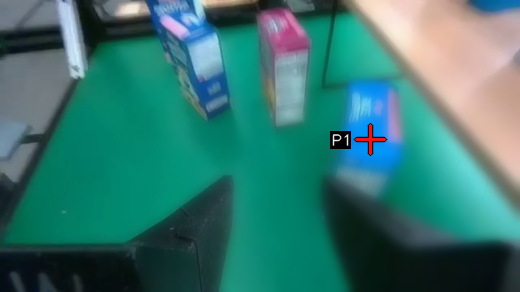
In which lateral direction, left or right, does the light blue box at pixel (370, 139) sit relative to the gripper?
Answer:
Right.
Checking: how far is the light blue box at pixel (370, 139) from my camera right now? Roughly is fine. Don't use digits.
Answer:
Seven inches.
